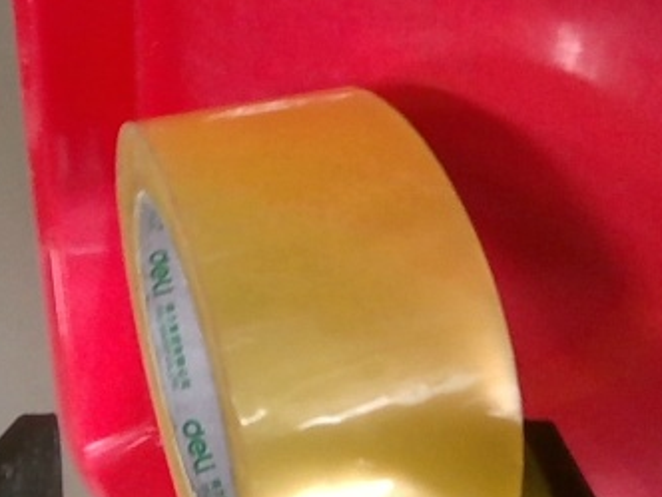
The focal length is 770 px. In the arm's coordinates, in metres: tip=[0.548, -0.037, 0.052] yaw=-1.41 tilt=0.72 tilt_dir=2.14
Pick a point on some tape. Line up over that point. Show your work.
Tape: pixel (322, 322)
Where the gripper would land: (427, 326)
Gap right in the image ~ 0.023 m, after correcting for the viewing angle (in raw pixels, the point is left of the landing spot)
Gap up in the image ~ 0.047 m
Image right, in the arm's axes = (cos(yaw), sin(yaw)) = (cos(-1.41), sin(-1.41)) = (0.160, -0.987)
Image up, in the arm's axes = (-sin(yaw), cos(yaw)) = (0.987, 0.160)
Move = gap right * image right + gap up * image up = 0.023 * (0.160, -0.987) + 0.047 * (0.987, 0.160) = (0.050, -0.015) m
New position = tip + move = (0.548, -0.037) + (0.050, -0.015) = (0.598, -0.052) m
Length of the move = sqrt(0.050**2 + (-0.015)**2) = 0.052 m
Already lined up (within 0.02 m)? 0.052 >= 0.02, so no
